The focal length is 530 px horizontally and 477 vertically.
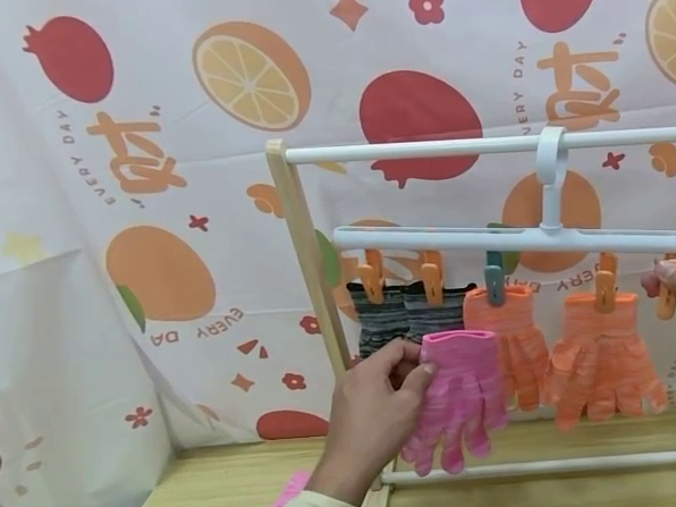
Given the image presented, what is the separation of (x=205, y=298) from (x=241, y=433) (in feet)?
0.76

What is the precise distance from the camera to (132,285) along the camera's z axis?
0.67 meters

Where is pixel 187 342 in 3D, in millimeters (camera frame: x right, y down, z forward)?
(-170, 120, 713)

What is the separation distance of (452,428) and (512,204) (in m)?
0.26

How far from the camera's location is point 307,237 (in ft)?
1.53

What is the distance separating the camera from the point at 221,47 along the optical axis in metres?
0.53

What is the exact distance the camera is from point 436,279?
1.508ft

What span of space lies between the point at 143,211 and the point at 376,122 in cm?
26.4

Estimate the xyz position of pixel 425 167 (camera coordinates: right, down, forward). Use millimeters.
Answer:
(86, -95, 536)

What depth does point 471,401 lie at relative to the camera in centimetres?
48.3

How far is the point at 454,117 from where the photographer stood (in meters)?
0.50

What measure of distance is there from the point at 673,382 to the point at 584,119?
43.4 cm

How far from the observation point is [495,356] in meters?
0.47

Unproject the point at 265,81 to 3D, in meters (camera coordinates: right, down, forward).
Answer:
(-0.060, -0.173, 0.536)

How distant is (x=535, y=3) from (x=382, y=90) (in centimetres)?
16.1

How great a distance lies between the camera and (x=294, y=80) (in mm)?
528

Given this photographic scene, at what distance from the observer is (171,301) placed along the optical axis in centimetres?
67.9

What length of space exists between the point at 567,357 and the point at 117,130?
48.8 cm
